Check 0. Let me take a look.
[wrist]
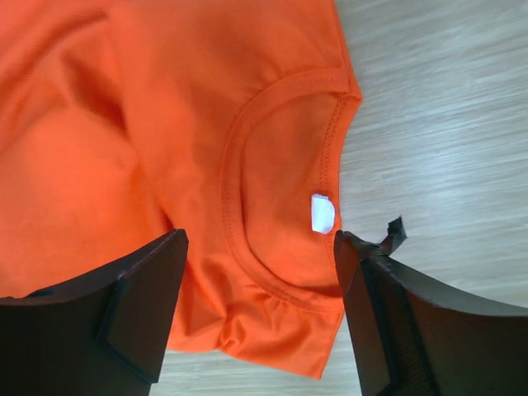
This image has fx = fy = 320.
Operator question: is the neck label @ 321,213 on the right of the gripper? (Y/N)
Y
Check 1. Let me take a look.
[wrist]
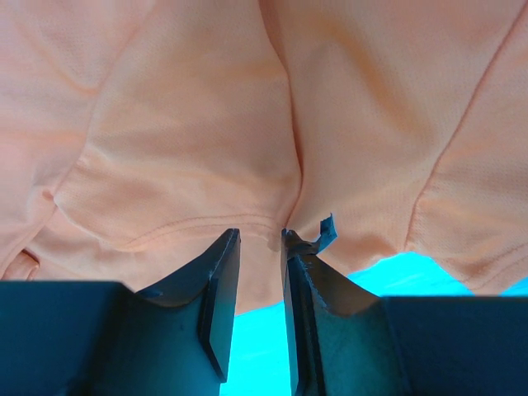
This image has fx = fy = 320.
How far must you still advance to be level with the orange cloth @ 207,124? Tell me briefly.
5.4 cm or so.
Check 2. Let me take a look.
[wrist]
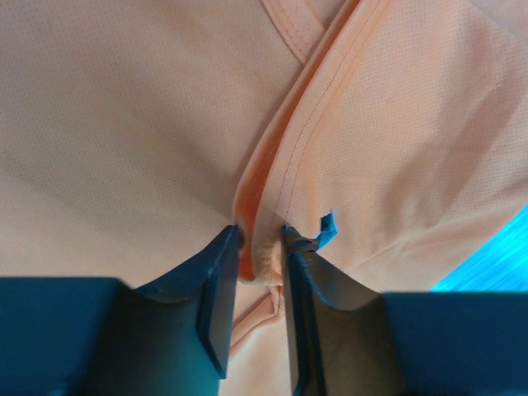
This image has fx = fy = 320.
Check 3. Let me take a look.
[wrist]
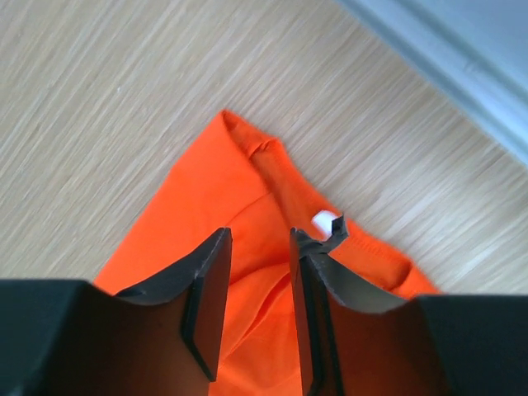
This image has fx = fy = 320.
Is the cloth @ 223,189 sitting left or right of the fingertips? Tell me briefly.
Easy: left.
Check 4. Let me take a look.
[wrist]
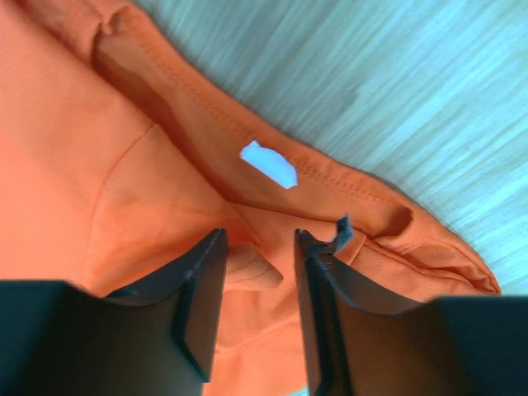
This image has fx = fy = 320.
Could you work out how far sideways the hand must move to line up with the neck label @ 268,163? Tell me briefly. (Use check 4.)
It comes to 0.4 cm right.
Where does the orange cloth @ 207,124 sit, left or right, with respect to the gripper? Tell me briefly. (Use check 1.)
For the orange cloth @ 207,124, it's left.
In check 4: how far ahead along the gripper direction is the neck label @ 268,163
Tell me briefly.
1.8 cm from the fingertips.
